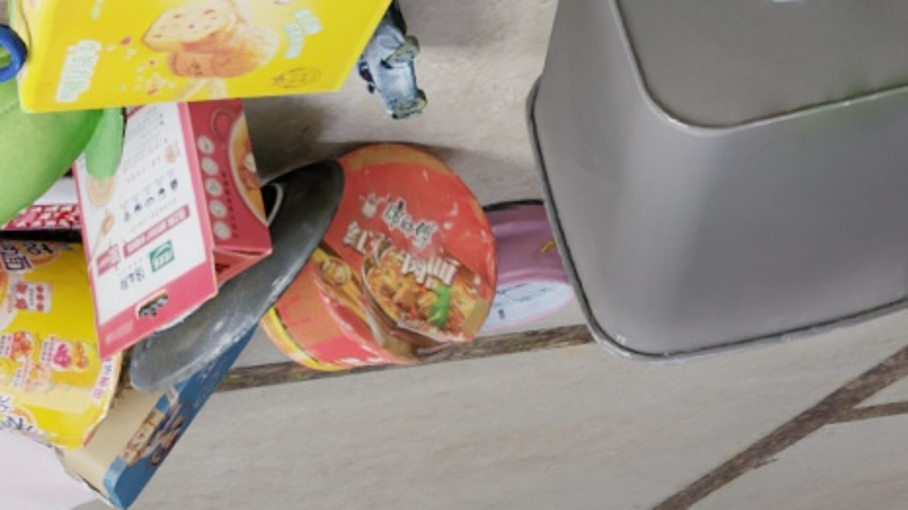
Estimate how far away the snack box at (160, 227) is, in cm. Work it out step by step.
Edge pixels: (140, 107), (175, 324)
Real span ≈ 12.2 cm
Span in pixels = √((175 − 140)² + (324 − 107)²) = 220 px
Focal length ≈ 1790 px
Distance = focal length × real span ÷ span in pixels = 1790 × 12.2 ÷ 220 = 99.3 cm
